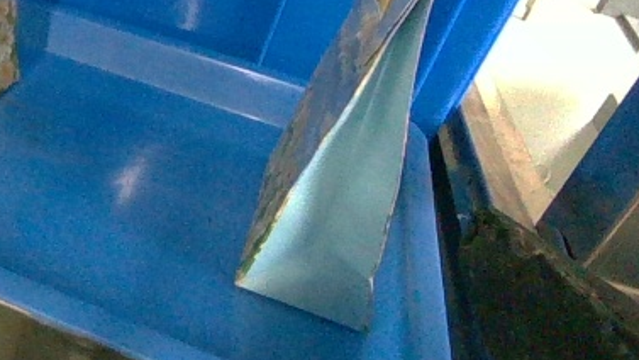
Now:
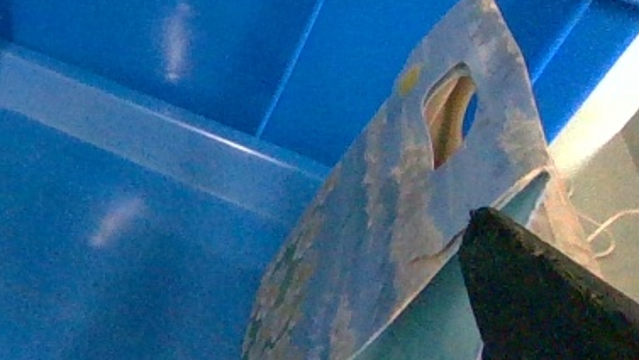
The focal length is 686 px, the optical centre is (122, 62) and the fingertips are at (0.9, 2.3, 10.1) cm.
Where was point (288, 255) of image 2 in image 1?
[289, 126]
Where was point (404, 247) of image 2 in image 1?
[368, 63]
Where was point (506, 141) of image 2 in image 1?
out of view
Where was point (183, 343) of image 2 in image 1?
[217, 195]
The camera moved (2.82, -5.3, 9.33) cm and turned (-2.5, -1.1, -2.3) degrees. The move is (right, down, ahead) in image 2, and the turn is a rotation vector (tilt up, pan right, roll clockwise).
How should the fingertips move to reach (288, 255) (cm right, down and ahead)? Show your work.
Match in image 1: (289, 126)
Lens distortion: small
Without the rotation = (289, 126) rotated by (2.5, 1.1, 2.3) degrees = (300, 103)
Shift in y = 103 - 255 = -152 px
Pixels from centre = 103 - 62 = 41 px
Depth = (focal length · move down - pixels from centre · move ahead) / shift = (686 · (-5.3) - 41 · 9.33) / (-152) = (-3635.8 - 382.53) / (-152) = -4018.33 / (-152) = 26.4 cm
Right of the camera = (x - centre x) · depth / focal length = (288 - 122) · 26.4 / 686 = 6.4 cm
Down from the camera = (y - centre y) · depth / focal length = (255 - 62) · 26.4 / 686 = 7.4 cm
From the fingertips = (right, down, depth) - fingertips = (6.4, 7.4, 26.4) - (0.9, 2.3, 10.1) = (5.5, 5.1, 16.3) cm
Is that point where the fingertips would close? no
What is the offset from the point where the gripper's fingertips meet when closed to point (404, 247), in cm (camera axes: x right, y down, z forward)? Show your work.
Match in image 1: (368, 63)
Lens distortion: small
Without the rotation = (368, 63) rotated by (2.5, 1.1, 2.3) degrees = (383, 43)
Shift in y = 43 - 247 = -204 px
Pixels from centre = 43 - 62 = -19 px
Depth = (focal length · move down - pixels from centre · move ahead) / shift = (686 · (-5.3) - (-19) · 9.33) / (-204) = (-3635.8 - (-177.27)) / (-204) = -3458.53 / (-204) = 17.0 cm
Right of the camera = (x - centre x) · depth / focal length = (404 - 122) · 17.0 / 686 = 7.0 cm
Down from the camera = (y - centre y) · depth / focal length = (247 - 62) · 17.0 / 686 = 4.6 cm
From the fingertips = (right, down, depth) - fingertips = (7.0, 4.6, 17.0) - (0.9, 2.3, 10.1) = (6.1, 2.3, 6.9) cm
Is that point where the fingertips would close? no
